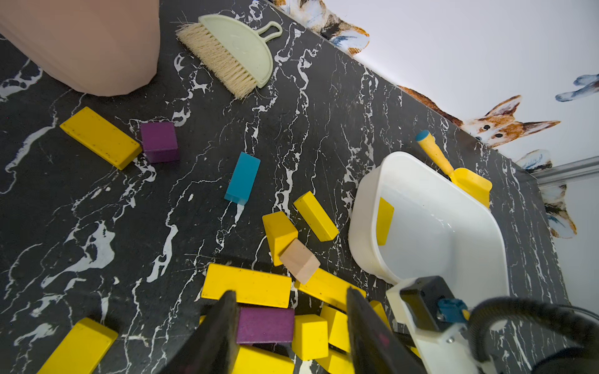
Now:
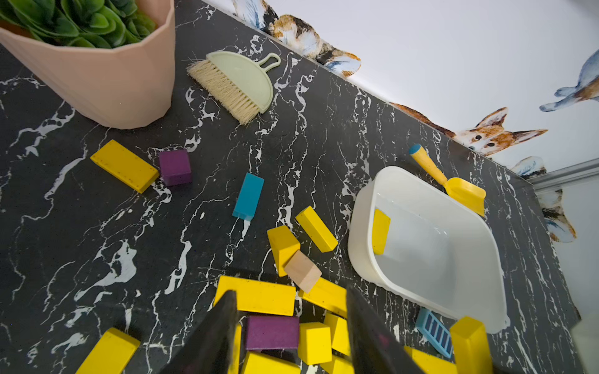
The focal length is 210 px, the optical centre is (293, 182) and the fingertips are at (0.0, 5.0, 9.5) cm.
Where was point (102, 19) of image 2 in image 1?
out of view
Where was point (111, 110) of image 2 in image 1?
[86, 73]
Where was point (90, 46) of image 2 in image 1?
out of view
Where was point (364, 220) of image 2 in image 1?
[368, 209]
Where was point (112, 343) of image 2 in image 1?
[85, 335]
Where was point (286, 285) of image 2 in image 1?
[282, 275]
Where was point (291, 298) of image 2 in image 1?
[287, 289]
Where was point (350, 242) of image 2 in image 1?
[351, 232]
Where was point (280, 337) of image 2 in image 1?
[273, 330]
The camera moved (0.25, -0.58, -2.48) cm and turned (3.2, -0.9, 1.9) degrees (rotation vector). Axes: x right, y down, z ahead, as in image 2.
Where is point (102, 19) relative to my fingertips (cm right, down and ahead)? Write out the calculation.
In image 1: out of view, so can't triangulate
Estimated depth: about 16.7 cm
Right of the camera: about -15.3 cm
Down from the camera: about -12.2 cm
Offset = (right, down, depth) - fingertips = (-15.3, -12.2, 16.7) - (0.0, 5.0, 9.5) = (-15.3, -17.2, 7.2) cm
Between the fingers? no
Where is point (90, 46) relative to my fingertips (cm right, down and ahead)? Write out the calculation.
In image 1: out of view, so can't triangulate
Estimated depth: about 16.3 cm
Right of the camera: about -15.8 cm
Down from the camera: about -9.9 cm
Offset = (right, down, depth) - fingertips = (-15.8, -9.9, 16.3) - (0.0, 5.0, 9.5) = (-15.8, -14.9, 6.8) cm
Between the fingers? no
